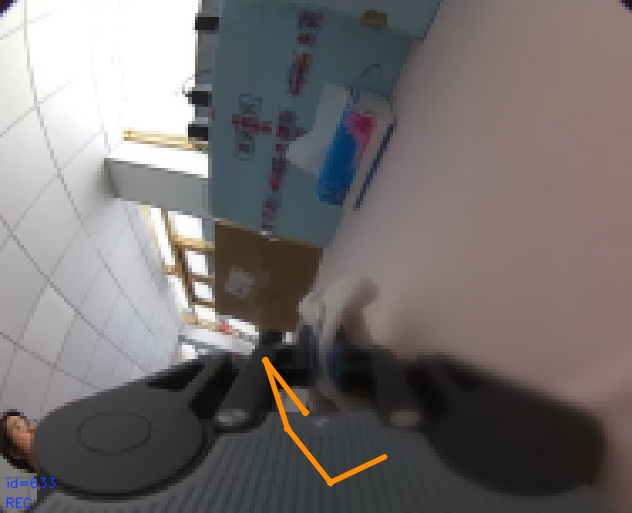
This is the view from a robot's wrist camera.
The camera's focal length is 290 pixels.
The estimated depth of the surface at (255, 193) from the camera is 2 feet.
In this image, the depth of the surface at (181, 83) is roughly 8 feet.
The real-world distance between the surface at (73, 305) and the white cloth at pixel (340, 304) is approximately 10 feet.
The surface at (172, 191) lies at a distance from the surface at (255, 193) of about 7 feet.
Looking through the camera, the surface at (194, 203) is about 8 feet away.
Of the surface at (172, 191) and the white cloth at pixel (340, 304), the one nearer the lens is the white cloth at pixel (340, 304).
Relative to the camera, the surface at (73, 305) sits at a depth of 7 feet.
